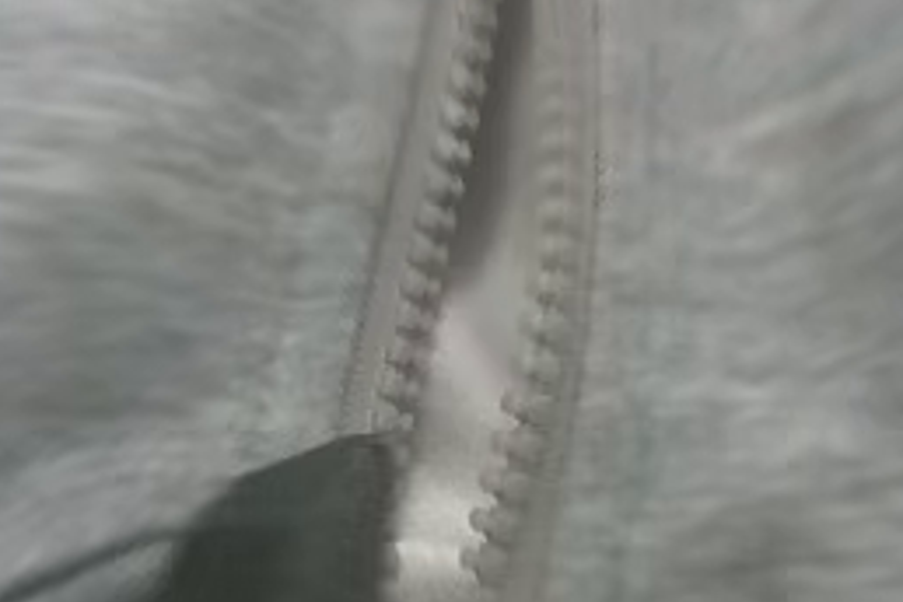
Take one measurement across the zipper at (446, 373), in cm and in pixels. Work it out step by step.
Physical size ≈ 1.9 cm
Edge pixels: (355, 360), (577, 393)
Size in pixels = sqrt((577 - 355)^2 + (393 - 360)^2) = 224 px
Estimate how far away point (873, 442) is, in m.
0.119
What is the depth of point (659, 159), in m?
0.134
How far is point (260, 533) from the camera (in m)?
0.081
